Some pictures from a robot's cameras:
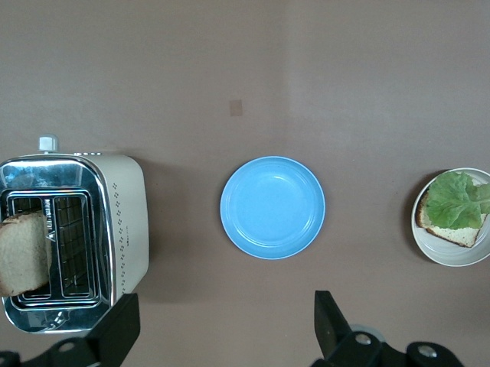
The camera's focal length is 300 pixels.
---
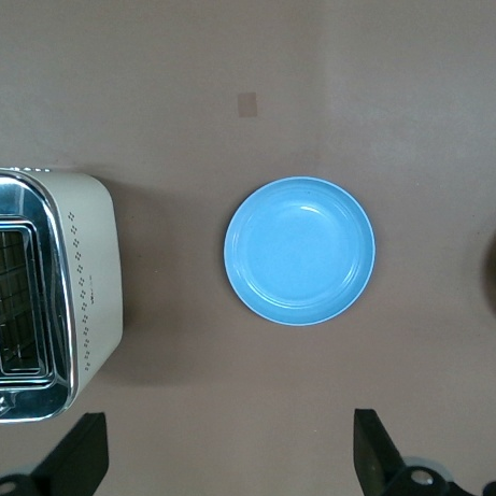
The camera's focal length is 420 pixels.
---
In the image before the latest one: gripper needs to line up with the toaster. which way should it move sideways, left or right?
left

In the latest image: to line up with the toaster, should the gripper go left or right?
left

